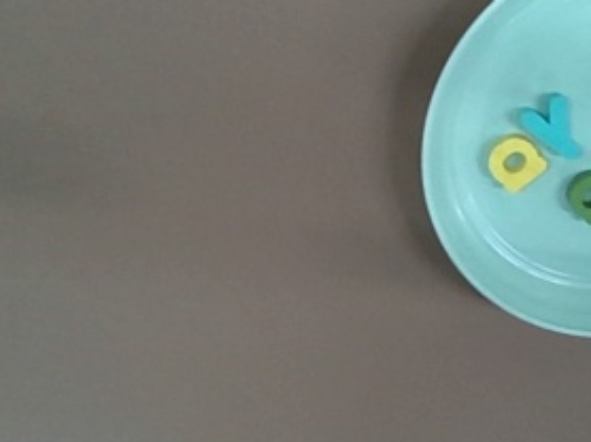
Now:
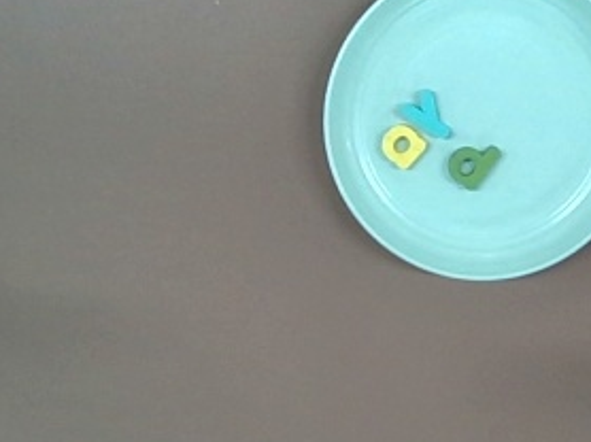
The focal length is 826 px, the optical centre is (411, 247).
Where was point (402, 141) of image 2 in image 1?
[516, 157]
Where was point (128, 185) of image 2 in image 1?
[135, 178]
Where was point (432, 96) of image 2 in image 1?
[563, 103]
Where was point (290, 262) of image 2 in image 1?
[344, 287]
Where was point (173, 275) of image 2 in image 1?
[188, 292]
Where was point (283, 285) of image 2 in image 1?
[332, 314]
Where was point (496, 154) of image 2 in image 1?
out of view
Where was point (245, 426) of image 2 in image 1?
out of view
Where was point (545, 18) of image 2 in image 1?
out of view
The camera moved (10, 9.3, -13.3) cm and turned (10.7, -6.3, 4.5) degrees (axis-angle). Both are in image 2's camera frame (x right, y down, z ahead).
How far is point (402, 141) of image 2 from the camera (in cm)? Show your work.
In image 1: (516, 157)
Lens distortion: small
Without the rotation = (516, 157) rotated by (-10.7, 6.3, -4.5) degrees = (608, 300)
Shift in x = 608 - 402 = 206 px
Pixels from centre = 608 - 411 = 197 px
Depth = (focal length * move right - pixels from centre * move ahead) / shift = (826 * 10 - 197 * (-13.3)) / 206 = (8260 - (-2620.1)) / 206 = 10880.1 / 206 = 52.8 cm
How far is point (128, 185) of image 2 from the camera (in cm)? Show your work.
In image 1: (135, 178)
Lens distortion: small
Without the rotation = (135, 178) rotated by (-10.7, 6.3, -4.5) degrees = (234, 350)
Shift in y = 350 - 185 = 165 px
Pixels from centre = 350 - 247 = 103 px
Depth = (focal length * move down - pixels from centre * move ahead) / shift = (826 * 9.3 - 103 * (-13.3)) / 165 = (7681.8 - (-1369.9)) / 165 = 9051.7 / 165 = 54.9 cm
